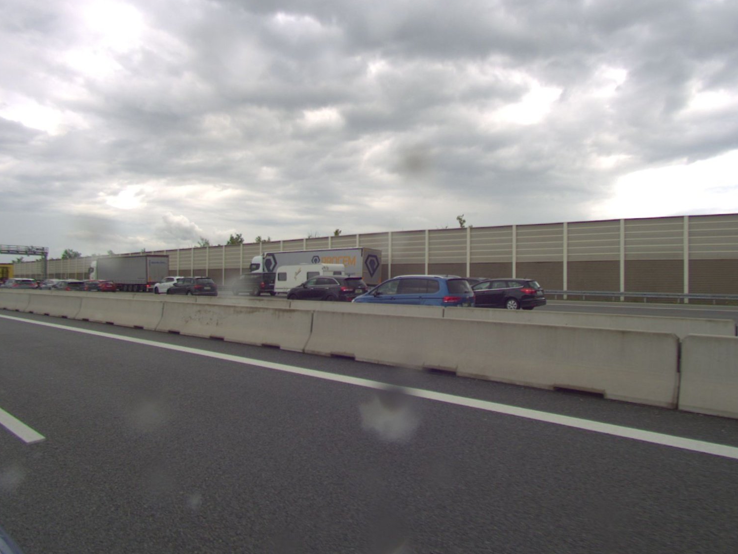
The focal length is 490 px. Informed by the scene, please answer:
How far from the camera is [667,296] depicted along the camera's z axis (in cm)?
3406

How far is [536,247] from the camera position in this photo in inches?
1580

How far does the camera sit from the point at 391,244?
4734cm

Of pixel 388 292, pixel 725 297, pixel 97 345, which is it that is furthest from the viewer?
pixel 725 297

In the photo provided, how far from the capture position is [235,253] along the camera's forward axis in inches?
2514

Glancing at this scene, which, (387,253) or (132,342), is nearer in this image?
(132,342)

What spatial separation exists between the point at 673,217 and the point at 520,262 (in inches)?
440

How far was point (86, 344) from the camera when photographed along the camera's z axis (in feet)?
35.8

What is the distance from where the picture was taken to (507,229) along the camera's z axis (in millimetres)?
41400

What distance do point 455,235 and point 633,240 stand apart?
14018 millimetres

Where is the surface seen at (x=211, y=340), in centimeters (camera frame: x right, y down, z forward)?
(-361, 142, 1128)

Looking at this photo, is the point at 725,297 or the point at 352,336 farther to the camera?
the point at 725,297

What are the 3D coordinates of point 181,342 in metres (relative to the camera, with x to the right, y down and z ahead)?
(-4.45, 1.51, 11.67)

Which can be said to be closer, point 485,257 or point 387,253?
point 485,257

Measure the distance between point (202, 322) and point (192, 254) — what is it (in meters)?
62.5

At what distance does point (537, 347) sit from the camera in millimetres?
6502

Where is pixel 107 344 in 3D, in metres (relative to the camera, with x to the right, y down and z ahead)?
(-5.94, 1.48, 11.17)

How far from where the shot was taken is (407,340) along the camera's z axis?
7.82 metres

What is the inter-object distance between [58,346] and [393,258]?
1485 inches

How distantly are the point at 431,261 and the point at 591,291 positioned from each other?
13595 mm

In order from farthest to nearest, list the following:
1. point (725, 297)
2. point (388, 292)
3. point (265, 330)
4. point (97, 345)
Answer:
1. point (725, 297)
2. point (388, 292)
3. point (97, 345)
4. point (265, 330)

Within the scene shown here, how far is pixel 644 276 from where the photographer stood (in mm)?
35938

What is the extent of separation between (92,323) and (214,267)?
5245 cm
